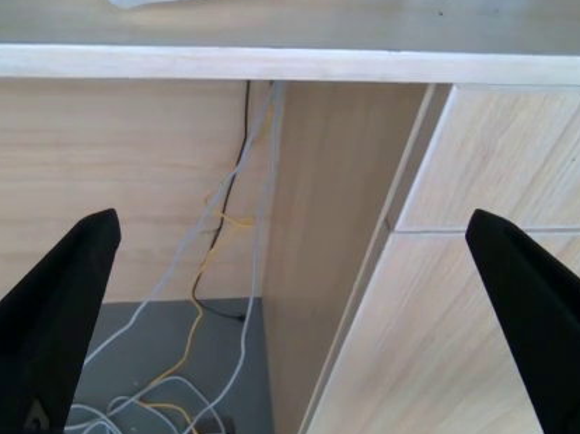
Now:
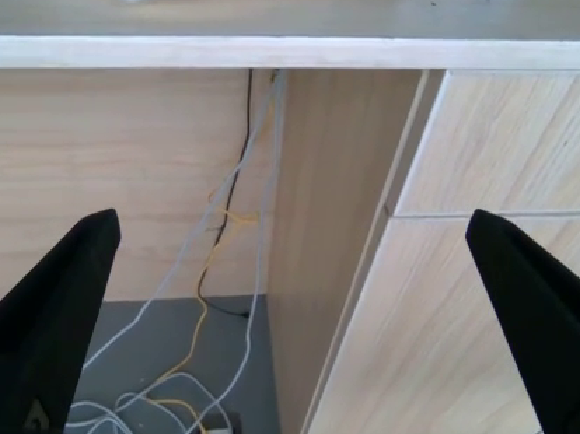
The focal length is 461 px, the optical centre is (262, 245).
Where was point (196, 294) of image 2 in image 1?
[191, 297]
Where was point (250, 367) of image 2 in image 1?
[245, 371]
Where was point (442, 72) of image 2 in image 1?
[448, 86]
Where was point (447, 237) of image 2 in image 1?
[449, 251]
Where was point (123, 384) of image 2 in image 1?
[117, 387]
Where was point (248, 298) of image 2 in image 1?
[244, 301]
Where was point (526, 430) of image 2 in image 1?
out of view
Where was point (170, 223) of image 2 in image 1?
[166, 225]
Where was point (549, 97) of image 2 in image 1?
[559, 112]
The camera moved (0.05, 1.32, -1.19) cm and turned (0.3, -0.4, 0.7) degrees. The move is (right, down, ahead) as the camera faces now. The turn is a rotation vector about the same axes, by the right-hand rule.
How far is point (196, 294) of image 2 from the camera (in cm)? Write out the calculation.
In image 1: (191, 297)
Lens distortion: small
With the camera's turn undone = (191, 297) rotated by (-0.3, 0.4, -0.7) degrees = (195, 300)
Parallax in y = 300 - 294 = 6 px, too small to triangulate
Estimated depth: about 124.2 cm
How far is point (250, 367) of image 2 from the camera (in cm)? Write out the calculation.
In image 1: (245, 371)
Lens distortion: small
With the camera's turn undone = (245, 371) rotated by (-0.3, 0.4, -0.7) degrees = (250, 374)
Parallax in y = 374 - 367 = 7 px, too small to triangulate
Estimated depth: about 113.7 cm
